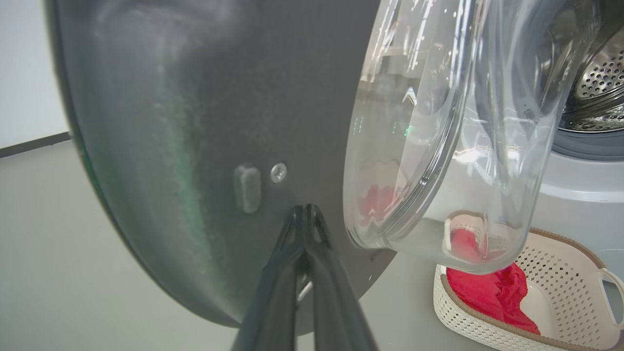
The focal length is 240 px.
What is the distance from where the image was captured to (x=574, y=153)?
0.37 m

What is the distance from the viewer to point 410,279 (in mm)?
524

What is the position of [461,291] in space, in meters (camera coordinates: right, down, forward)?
(0.260, 0.209, 0.403)

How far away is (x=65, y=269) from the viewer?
0.59 metres

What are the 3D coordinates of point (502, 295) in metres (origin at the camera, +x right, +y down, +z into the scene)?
(0.337, 0.219, 0.404)

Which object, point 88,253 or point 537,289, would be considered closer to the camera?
point 537,289

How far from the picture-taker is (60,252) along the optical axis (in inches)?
24.75

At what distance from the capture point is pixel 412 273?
1.739 feet

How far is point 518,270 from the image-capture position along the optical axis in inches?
17.36

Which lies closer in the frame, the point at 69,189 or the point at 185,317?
the point at 185,317

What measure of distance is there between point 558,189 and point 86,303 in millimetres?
999

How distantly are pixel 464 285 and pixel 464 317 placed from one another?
6.0 cm

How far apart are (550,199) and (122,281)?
3.055 ft

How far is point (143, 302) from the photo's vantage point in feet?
1.74

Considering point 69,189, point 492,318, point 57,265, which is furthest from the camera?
point 69,189

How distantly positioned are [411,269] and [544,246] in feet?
0.84

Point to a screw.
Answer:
[278,171]

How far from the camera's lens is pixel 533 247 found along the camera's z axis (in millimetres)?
457
